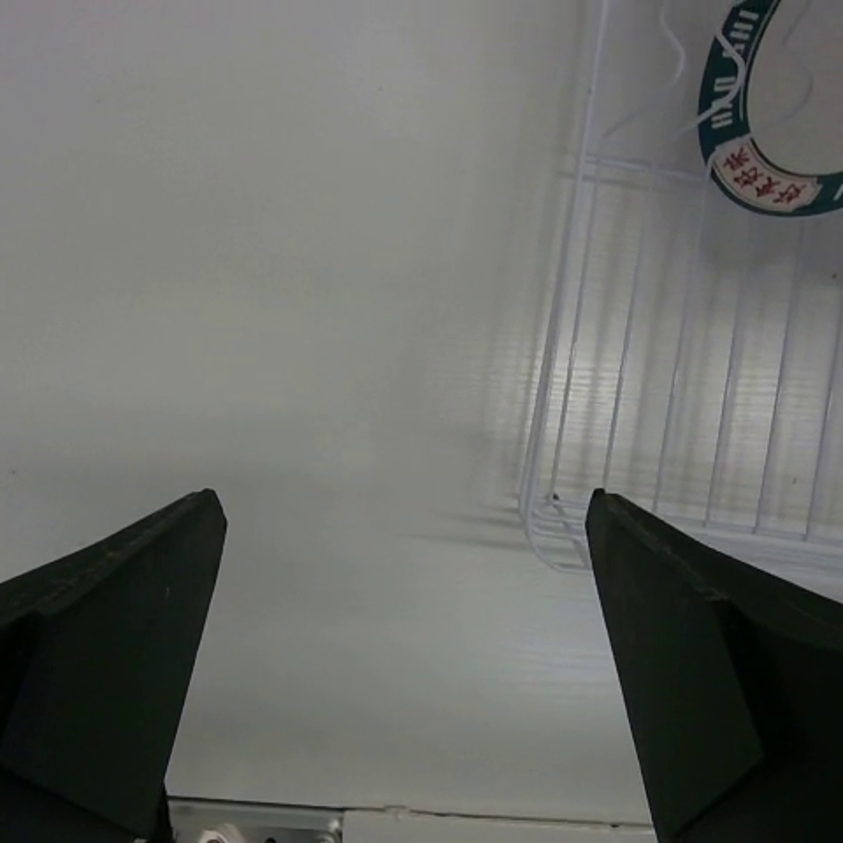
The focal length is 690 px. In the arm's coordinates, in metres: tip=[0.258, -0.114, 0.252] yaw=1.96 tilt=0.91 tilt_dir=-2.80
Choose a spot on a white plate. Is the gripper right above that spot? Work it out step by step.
White plate: at (831, 97)
Spot straight below the gripper: (396, 469)
Error right in the image ≈ 0.210 m
Error up in the image ≈ 0.181 m
Image right, in the arm's axes = (cos(yaw), sin(yaw)) = (cos(1.96), sin(1.96)) = (-0.379, 0.925)
Image up, in the arm's axes = (-sin(yaw), cos(yaw)) = (-0.925, -0.379)
Move = error right × image right + error up × image up = 0.210 × (-0.379, 0.925) + 0.181 × (-0.925, -0.379) = (-0.247, 0.126) m
New position = tip + move = (0.258, -0.114) + (-0.247, 0.126) = (0.011, 0.012) m
Length of the move = √((-0.247)² + 0.126²) = 0.277 m
Lined up (within 0.02 m)? 0.277 ≥ 0.02, so no
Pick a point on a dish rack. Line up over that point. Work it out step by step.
Dish rack: at (764, 378)
Spot straight below the gripper: (396, 469)
Error right in the image ≈ 0.219 m
Error up in the image ≈ 0.053 m
Image right, in the arm's axes = (cos(yaw), sin(yaw)) = (cos(1.96), sin(1.96)) = (-0.379, 0.925)
Image up, in the arm's axes = (-sin(yaw), cos(yaw)) = (-0.925, -0.379)
Move = error right × image right + error up × image up = 0.219 × (-0.379, 0.925) + 0.053 × (-0.925, -0.379) = (-0.132, 0.182) m
New position = tip + move = (0.258, -0.114) + (-0.132, 0.182) = (0.126, 0.068) m
Length of the move = √((-0.132)² + 0.182²) = 0.225 m
Lined up already (within 0.02 m)? 0.225 ≥ 0.02, so no
